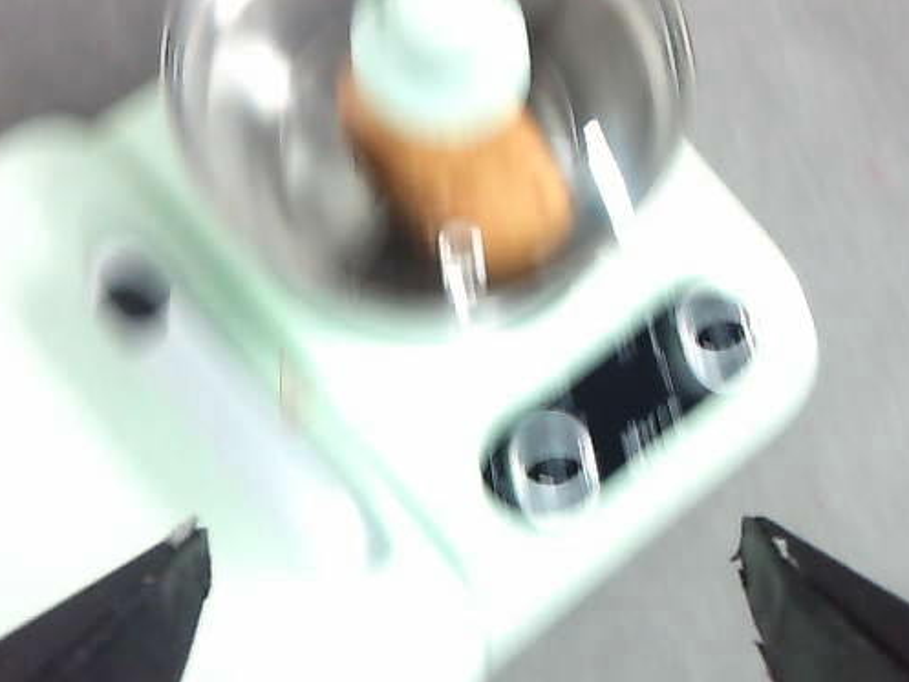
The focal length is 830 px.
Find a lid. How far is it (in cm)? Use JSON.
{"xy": [428, 101], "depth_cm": 22.1}
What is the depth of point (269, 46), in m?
0.27
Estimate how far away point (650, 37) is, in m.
0.26
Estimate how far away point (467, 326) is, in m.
0.24
